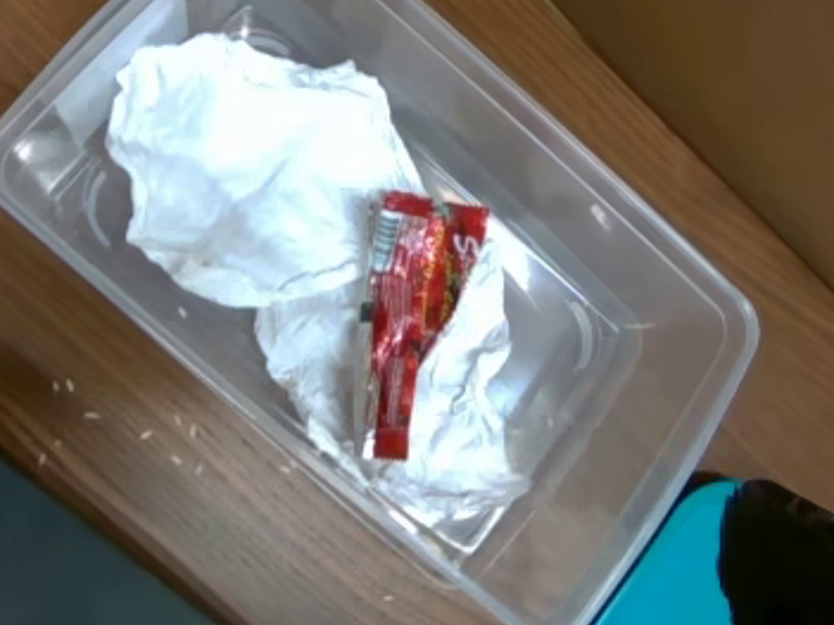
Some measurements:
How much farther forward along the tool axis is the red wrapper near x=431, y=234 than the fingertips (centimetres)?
Around 29.3 cm to go.
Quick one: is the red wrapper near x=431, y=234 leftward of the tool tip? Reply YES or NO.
NO.
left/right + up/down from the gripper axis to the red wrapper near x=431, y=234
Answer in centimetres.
Move 3.9 cm right and 10.4 cm down.
